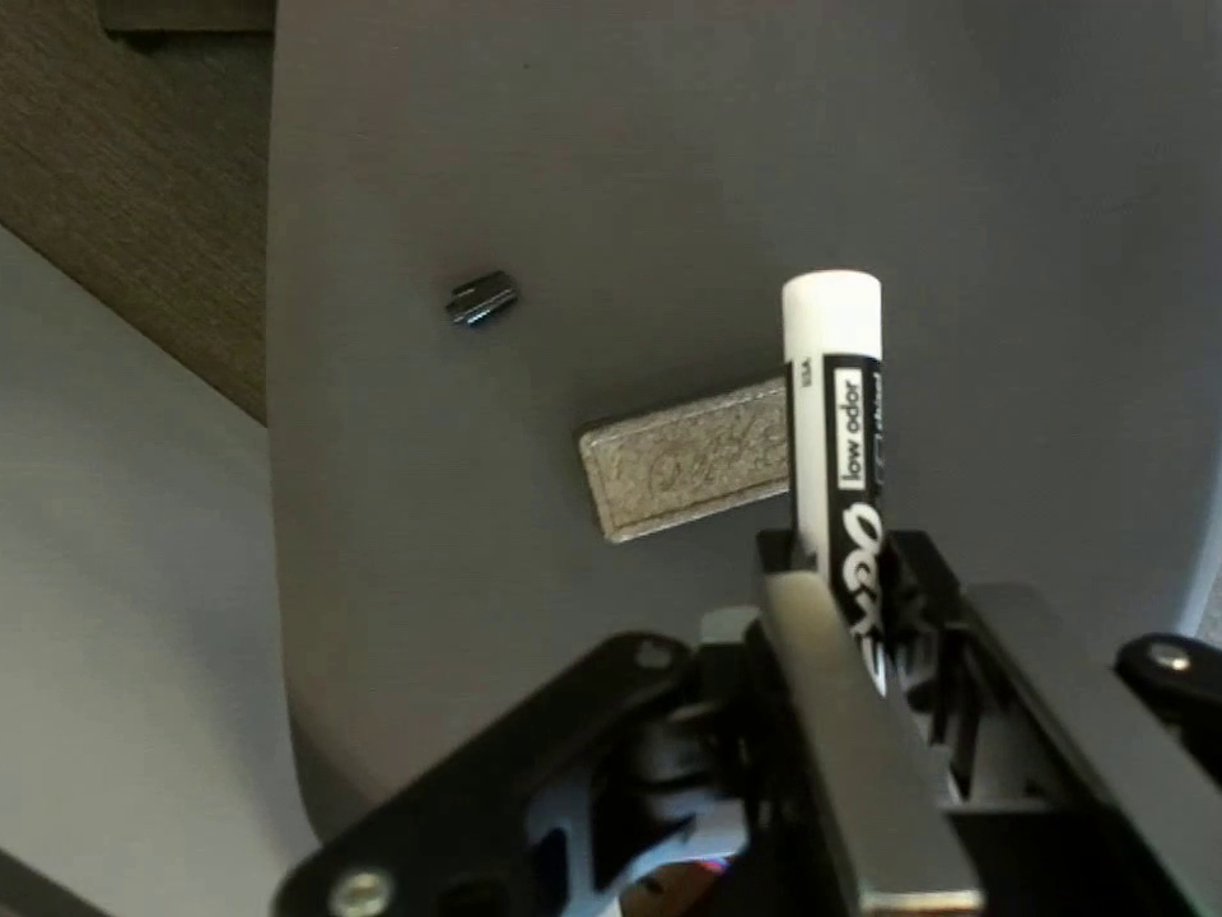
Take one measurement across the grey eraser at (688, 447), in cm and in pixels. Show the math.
Physical size ≈ 5.0 cm
Opposite edges: (676, 406), (710, 515)
Size in pixels = √((710 - 676)² + (515 - 406)²) = 114 px
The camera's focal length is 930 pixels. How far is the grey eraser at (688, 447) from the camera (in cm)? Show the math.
Distance from the camera = focal length · physical size / size in pixels = 930 · 5.0 / 114 = 40.8 cm
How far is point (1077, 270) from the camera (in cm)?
44.6
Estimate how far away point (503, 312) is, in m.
0.403
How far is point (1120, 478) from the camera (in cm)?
47.0
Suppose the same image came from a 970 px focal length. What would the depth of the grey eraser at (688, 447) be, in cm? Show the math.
Distance from the camera = focal length · physical size / size in pixels = 970 · 5.0 / 114 = 42.5 cm
